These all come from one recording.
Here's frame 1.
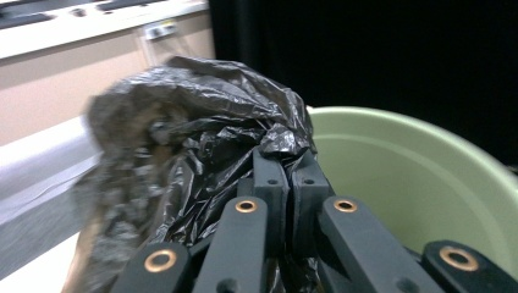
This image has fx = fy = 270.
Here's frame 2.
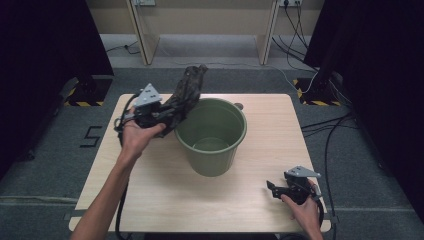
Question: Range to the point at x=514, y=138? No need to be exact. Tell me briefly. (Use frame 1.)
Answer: I'd estimate 0.78 metres.

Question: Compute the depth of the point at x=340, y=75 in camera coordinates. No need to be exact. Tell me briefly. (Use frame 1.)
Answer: 1.22 metres or so.

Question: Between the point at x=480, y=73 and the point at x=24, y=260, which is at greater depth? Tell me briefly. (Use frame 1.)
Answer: It would be the point at x=24, y=260.

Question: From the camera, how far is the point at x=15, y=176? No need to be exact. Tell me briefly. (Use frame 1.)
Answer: Looks like 1.50 metres.

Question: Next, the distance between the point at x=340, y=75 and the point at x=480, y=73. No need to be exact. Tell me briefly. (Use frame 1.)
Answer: I'd say 0.52 metres.

